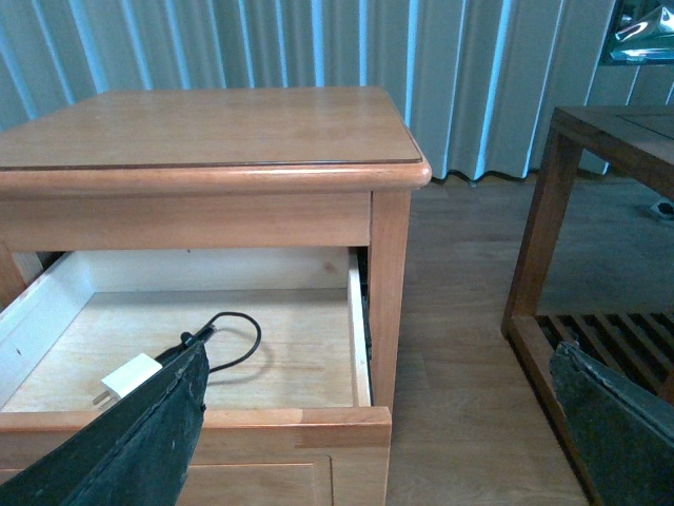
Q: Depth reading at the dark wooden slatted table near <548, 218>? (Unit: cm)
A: 75
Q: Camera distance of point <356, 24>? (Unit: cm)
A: 137
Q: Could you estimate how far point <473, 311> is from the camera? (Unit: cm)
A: 98
